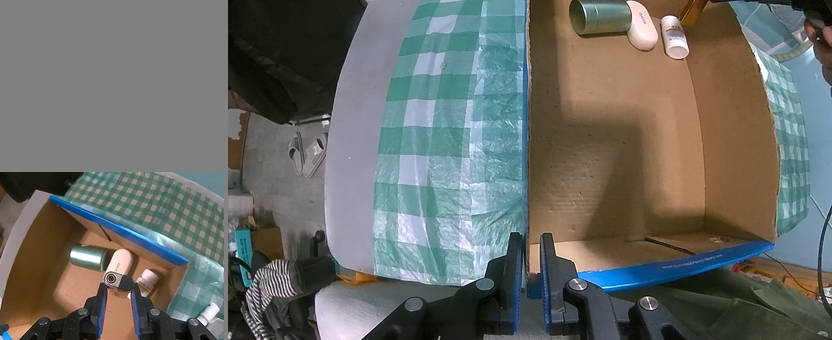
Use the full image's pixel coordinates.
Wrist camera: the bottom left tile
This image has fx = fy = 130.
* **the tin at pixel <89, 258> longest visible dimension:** 0.074 meters
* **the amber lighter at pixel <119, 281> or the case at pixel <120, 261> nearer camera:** the amber lighter
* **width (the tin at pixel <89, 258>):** 0.041 meters
